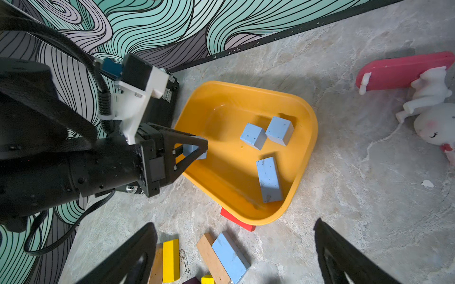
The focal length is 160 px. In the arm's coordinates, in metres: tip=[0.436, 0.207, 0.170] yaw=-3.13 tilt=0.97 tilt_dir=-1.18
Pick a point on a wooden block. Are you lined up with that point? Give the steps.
Wooden block: at (211, 255)
Where the gripper would land if lowered vertically: (287, 222)
Offset right in the picture ≈ -0.122 m
Offset up in the picture ≈ -0.048 m
Picture right, in the arm's axes = (cos(yaw), sin(yaw)) = (cos(-3.13), sin(-3.13)) = (-1.000, -0.012)
Picture up, in the arm's axes = (-sin(yaw), cos(yaw)) = (0.012, -1.000)
Move = offset right × picture right + offset up × picture up = -0.122 × (-1.000, -0.012) + (-0.048) × (0.012, -1.000) = (0.121, 0.049) m
Target = tip + move = (0.436, 0.207) + (0.121, 0.049) = (0.557, 0.256) m
Length of the move = √(0.121² + 0.049²) = 0.131 m
Lined up (within 0.02 m)? 0.131 ≥ 0.02, so no
